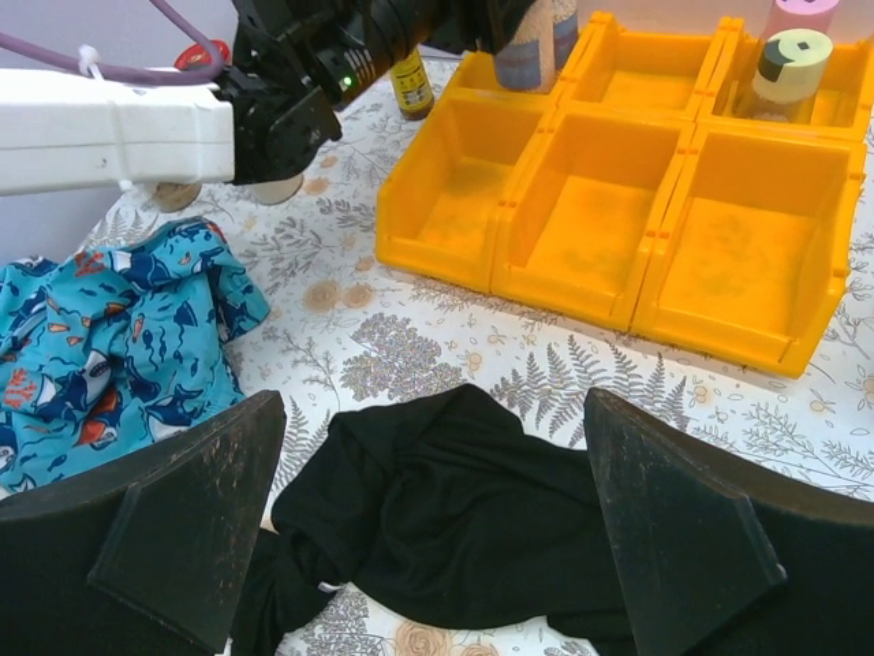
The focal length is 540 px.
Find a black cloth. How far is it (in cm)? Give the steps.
Pixel: (459, 518)
Edge pixels: (433, 397), (433, 625)
Span in pixels = 625 - 397 = 228 px
Actual span ≈ 16.1 cm
Depth = focal length · actual span / span in pixels = 540 · 16.1 / 228 = 38.1 cm
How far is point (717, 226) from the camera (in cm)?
47.5
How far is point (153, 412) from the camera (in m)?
0.455
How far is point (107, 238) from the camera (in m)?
0.679
